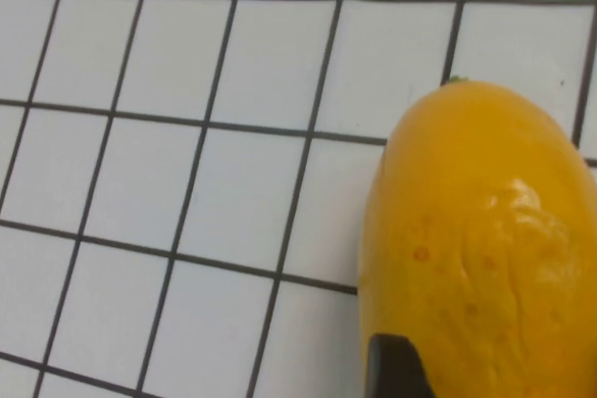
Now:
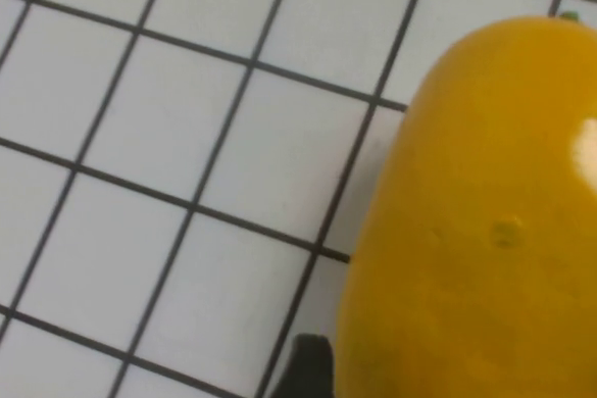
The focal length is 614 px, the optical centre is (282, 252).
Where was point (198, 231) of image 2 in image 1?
[283, 299]
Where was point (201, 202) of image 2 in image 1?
[284, 271]
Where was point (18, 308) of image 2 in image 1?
[144, 390]
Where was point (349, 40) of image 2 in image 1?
[398, 93]
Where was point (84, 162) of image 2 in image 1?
[179, 250]
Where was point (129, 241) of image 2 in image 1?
[226, 316]
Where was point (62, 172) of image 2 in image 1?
[162, 262]
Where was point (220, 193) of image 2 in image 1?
[298, 259]
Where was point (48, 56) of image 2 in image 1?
[136, 163]
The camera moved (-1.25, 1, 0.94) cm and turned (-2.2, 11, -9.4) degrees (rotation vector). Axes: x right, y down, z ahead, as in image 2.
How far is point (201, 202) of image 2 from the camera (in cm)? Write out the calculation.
Match in image 1: (284, 271)
Lens distortion: small
Without the rotation = (284, 271) rotated by (2.2, -11, 9.4) degrees = (164, 238)
Parallax in x = 164 - 201 = -37 px
Pixels from centre = 164 - 282 = -118 px
Depth = (focal length × move right - pixels from centre × move ahead) / parallax = (614 × (-1.25) - (-118) × 0.94) / (-37) = (-767.5 - (-110.92)) / (-37) = -656.58 / (-37) = 17.7 cm
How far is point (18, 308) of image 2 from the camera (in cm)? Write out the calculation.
Match in image 1: (144, 390)
Lens distortion: small
Without the rotation = (144, 390) rotated by (2.2, -11, 9.4) degrees = (-6, 338)
Parallax in y = 338 - 308 = 30 px
Pixels from centre = 338 - 252 = 86 px
Depth = (focal length × move down - pixels from centre × move ahead) / parallax = (614 × 1 - 86 × 0.94) / 30 = (614 - 80.84) / 30 = 533.16 / 30 = 17.8 cm
